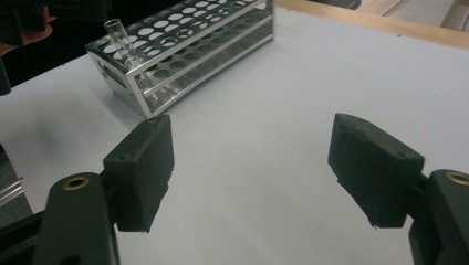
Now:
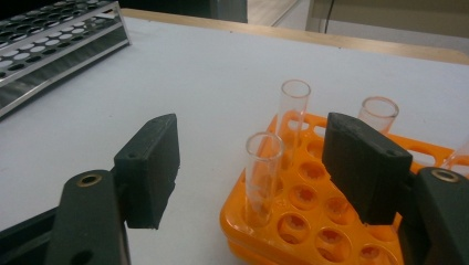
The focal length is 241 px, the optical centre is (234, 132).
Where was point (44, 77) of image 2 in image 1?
[197, 76]
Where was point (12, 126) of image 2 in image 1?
hidden
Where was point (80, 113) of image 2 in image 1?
[232, 125]
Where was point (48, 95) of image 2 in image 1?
[196, 94]
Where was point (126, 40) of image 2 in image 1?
[271, 35]
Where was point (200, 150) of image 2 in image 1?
hidden
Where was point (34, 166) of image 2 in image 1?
[195, 186]
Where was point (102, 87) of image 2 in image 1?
[251, 94]
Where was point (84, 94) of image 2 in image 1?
[233, 100]
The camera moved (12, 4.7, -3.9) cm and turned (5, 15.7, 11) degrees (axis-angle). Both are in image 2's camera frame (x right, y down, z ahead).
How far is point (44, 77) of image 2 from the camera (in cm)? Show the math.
In image 1: (197, 76)
Lens distortion: small
Without the rotation = (197, 76) rotated by (-5, -15.7, -11) degrees = (117, 109)
Parallax in x = 117 - 44 = 73 px
Pixels from centre = 117 - 234 = -117 px
Depth = (focal length * move right - pixels from centre * move ahead) / parallax = (241 * 12 - (-117) * (-3.9)) / 73 = (2892 - 456.3) / 73 = 2435.7 / 73 = 33.4 cm
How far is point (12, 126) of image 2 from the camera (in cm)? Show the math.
In image 1: hidden, so can't triangulate
Depth by eye: about 28.6 cm
